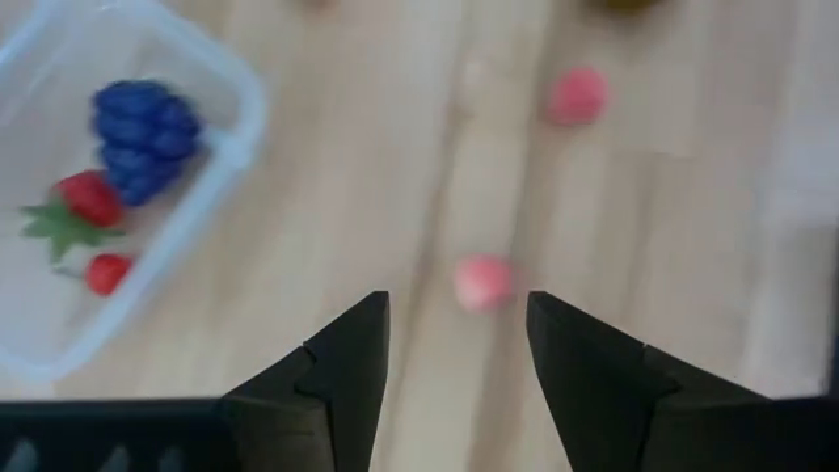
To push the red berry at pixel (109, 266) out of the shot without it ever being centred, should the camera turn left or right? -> Right
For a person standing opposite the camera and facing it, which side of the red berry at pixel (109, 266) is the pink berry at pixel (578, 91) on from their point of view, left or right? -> Left
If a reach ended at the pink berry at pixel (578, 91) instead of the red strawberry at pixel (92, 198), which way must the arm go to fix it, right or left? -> Left
